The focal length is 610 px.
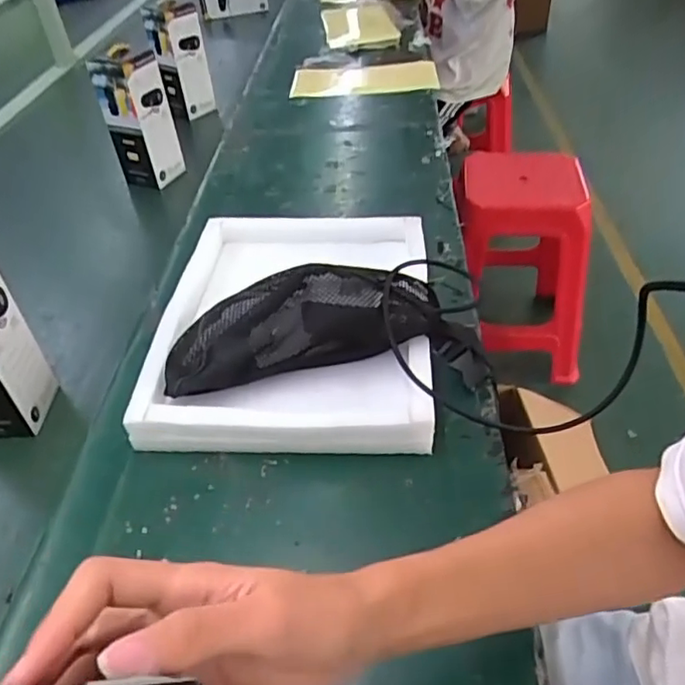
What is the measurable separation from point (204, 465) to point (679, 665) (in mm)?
417

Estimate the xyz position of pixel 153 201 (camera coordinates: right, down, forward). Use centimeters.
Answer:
(-34.1, -25.4, 109.3)

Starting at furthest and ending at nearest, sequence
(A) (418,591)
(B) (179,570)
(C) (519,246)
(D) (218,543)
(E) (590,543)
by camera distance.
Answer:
1. (C) (519,246)
2. (D) (218,543)
3. (E) (590,543)
4. (A) (418,591)
5. (B) (179,570)

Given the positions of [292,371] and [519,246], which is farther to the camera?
[519,246]

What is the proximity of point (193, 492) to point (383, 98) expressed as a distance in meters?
1.085

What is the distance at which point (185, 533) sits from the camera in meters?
0.521

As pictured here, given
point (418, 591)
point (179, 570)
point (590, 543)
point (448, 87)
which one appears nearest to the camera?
point (179, 570)

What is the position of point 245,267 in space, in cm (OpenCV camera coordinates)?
(-13.8, -10.6, 86.0)

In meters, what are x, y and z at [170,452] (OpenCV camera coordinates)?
(-0.165, 0.106, 0.584)

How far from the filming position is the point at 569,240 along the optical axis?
143.5 centimetres

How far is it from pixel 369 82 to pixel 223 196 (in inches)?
25.80

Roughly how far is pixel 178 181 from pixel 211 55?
135.7cm

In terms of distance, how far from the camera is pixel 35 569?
0.500 m

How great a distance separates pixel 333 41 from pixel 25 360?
4.709ft

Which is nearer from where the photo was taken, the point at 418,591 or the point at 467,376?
the point at 418,591

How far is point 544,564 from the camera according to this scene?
1.193 ft

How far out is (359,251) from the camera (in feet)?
2.681

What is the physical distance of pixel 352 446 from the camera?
560mm

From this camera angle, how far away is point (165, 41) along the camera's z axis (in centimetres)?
126.6

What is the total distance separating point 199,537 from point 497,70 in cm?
196.8

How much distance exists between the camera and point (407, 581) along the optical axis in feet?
1.020

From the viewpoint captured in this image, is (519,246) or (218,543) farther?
(519,246)

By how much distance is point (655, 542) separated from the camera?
38.5 centimetres
